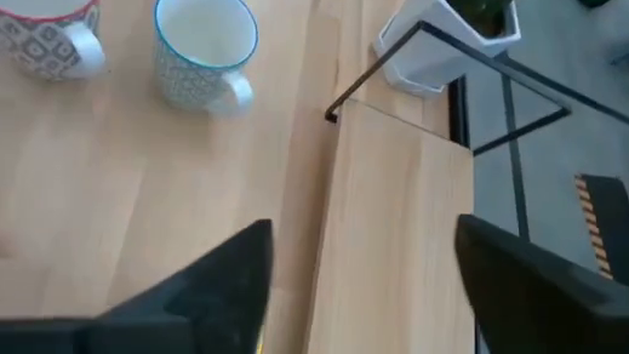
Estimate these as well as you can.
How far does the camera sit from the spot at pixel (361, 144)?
~44 centimetres.

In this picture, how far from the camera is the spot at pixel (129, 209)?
~36 centimetres.

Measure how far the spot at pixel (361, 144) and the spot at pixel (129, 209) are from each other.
~24 centimetres.

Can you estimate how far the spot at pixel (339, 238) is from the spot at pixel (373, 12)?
~37 centimetres.

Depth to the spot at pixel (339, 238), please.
~39 centimetres.

